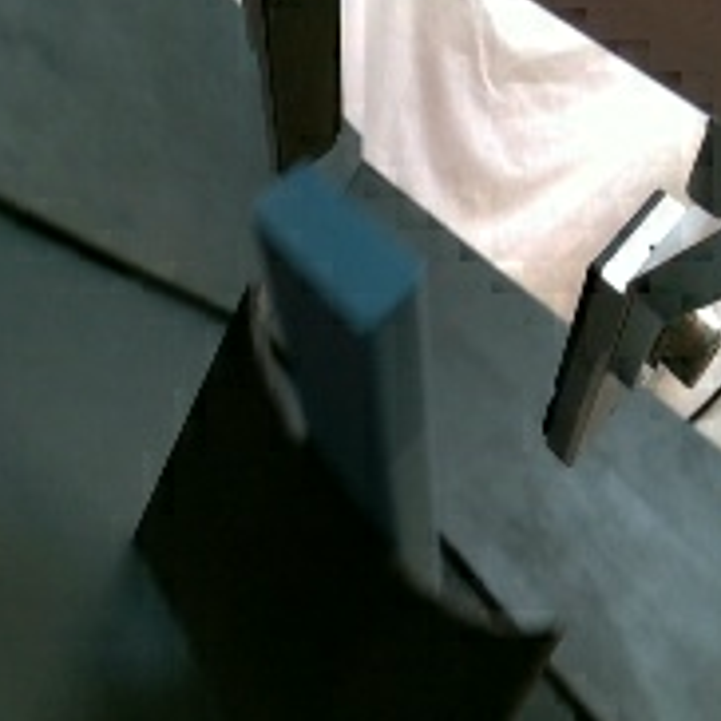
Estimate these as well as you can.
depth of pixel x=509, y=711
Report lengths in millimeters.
around 131 mm
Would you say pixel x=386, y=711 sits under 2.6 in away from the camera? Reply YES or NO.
NO
